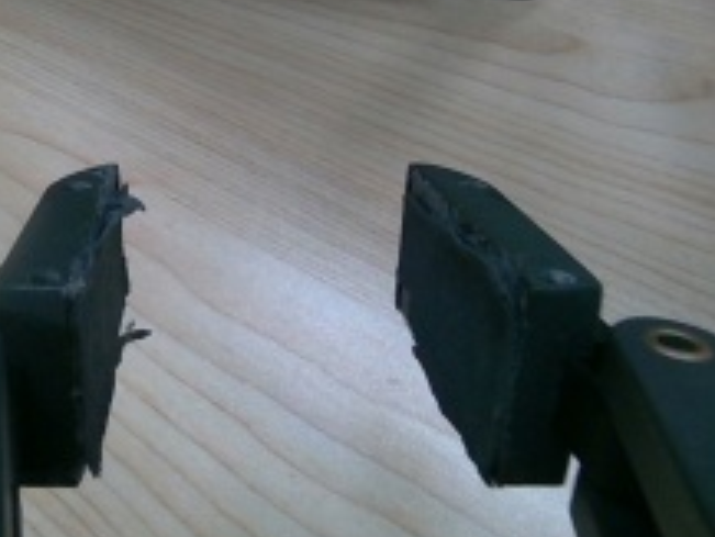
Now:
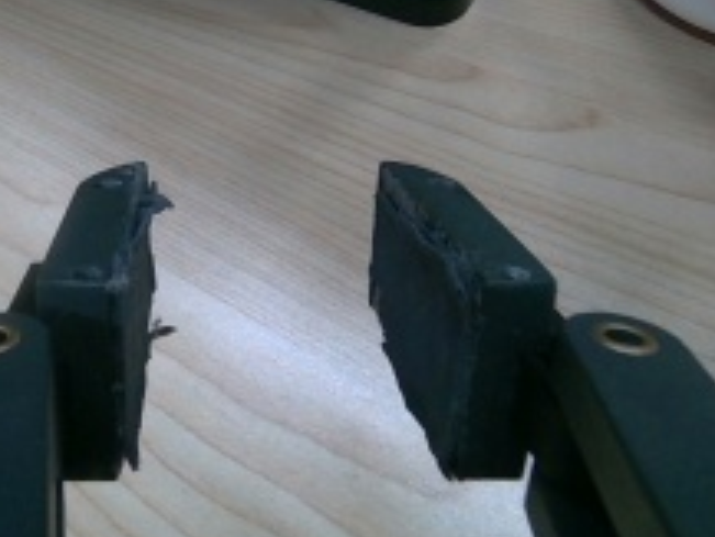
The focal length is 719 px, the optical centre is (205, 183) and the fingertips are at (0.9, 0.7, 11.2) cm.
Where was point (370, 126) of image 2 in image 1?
[467, 101]
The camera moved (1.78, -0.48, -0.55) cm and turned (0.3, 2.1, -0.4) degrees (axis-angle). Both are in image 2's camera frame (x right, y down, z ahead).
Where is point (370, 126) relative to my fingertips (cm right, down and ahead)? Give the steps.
Same point in image 1: (467, 101)
Lens distortion: small
Without the rotation = (467, 101) rotated by (-0.3, -2.1, 0.4) degrees = (438, 108)
Disparity in x = 438 − 370 = 68 px
Pixels from centre = 438 − 205 = 233 px
Depth = (focal length × move right − pixels from centre × move ahead) / disparity = (719 × 1.78 − 233 × (-0.55)) / 68 = (1279.82 − (-128.15)) / 68 = 1407.97 / 68 = 20.7 cm
Right of the camera = (x − centre x) × depth / focal length = (370 − 205) × 20.7 / 719 = 4.8 cm
Down from the camera = (y − centre y) × depth / focal length = (126 − 183) × 20.7 / 719 = -1.6 cm
From the fingertips = (right, down, depth) − fingertips = (4.8, -1.6, 20.7) − (0.9, 0.7, 11.2) = (3.9, -2.3, 9.5) cm
Would closing now pinch that exact spot? no
